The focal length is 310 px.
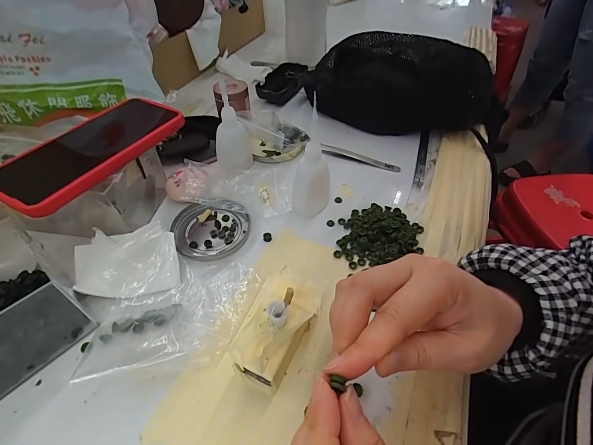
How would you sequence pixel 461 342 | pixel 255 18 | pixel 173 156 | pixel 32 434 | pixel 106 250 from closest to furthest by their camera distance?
1. pixel 461 342
2. pixel 32 434
3. pixel 106 250
4. pixel 173 156
5. pixel 255 18

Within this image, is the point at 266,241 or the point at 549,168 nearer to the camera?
the point at 266,241

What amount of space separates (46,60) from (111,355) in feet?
1.18

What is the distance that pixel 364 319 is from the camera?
0.17 meters

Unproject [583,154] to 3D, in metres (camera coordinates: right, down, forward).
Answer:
(1.400, -0.331, 1.520)

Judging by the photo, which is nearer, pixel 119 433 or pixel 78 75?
pixel 119 433

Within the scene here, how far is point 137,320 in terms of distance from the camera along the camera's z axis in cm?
25.8

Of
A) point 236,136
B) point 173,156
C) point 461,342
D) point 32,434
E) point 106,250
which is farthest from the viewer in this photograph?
point 173,156

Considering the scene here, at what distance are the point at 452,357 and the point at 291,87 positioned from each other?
1.535 feet

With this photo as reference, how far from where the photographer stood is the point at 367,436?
0.452 feet

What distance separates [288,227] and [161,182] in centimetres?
16.4

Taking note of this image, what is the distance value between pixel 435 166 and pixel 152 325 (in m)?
0.36

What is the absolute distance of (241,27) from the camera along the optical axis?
2.308 feet

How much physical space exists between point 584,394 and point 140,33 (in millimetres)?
599

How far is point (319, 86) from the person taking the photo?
1.396 feet

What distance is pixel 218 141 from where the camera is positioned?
362 millimetres

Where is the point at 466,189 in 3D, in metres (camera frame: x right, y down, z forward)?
(0.194, -0.037, 0.356)

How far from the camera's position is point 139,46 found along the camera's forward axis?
41.4 centimetres

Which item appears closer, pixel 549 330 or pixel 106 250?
pixel 549 330

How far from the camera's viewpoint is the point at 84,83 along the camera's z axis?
39.5 centimetres

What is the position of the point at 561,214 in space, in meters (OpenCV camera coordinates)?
(0.646, -0.020, 0.760)

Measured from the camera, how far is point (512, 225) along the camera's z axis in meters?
0.76

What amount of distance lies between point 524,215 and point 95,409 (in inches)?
35.59
